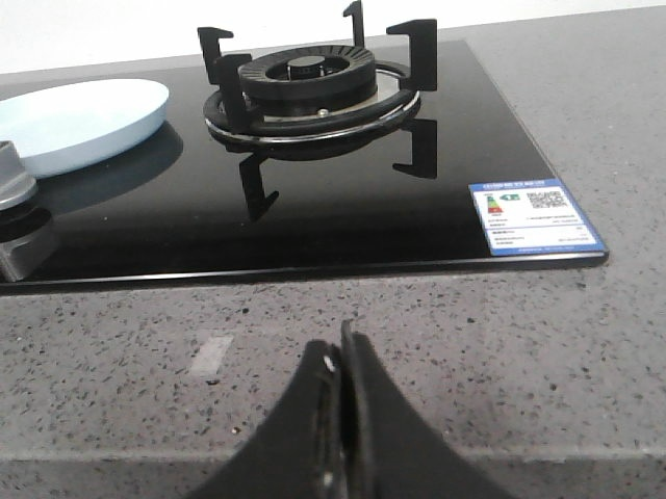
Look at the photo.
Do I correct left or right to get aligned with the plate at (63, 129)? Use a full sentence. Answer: With the gripper as reference, the plate at (63, 129) sits to the left.
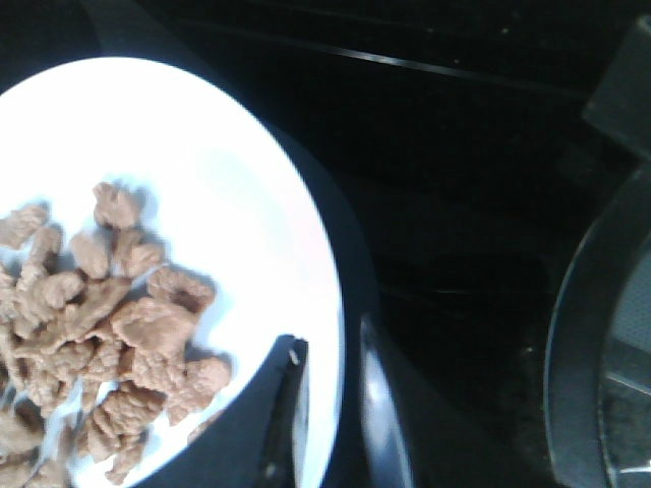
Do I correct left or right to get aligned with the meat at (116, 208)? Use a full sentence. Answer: With the gripper as reference, the meat at (116, 208) sits to the left.
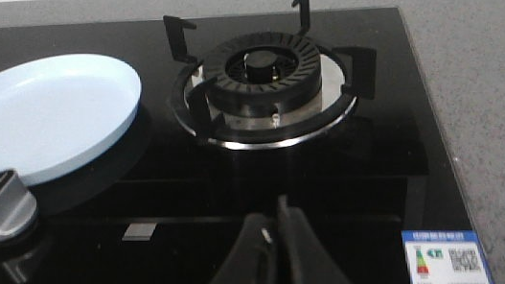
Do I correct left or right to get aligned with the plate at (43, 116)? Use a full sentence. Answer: With the gripper as reference, the plate at (43, 116) sits to the left.
